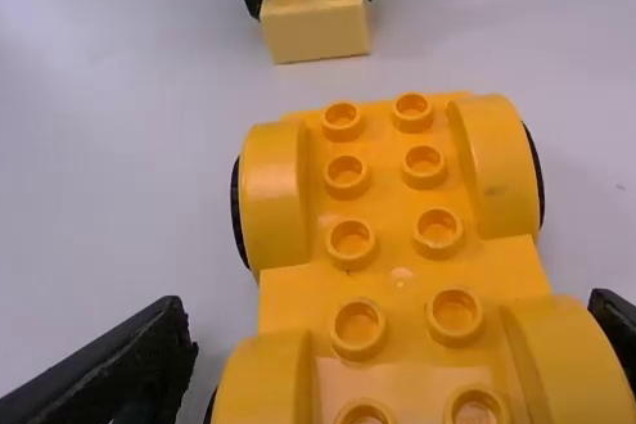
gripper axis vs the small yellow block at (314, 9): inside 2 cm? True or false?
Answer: false
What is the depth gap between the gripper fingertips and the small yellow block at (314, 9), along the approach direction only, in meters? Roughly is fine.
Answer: I'd say 0.08 m.
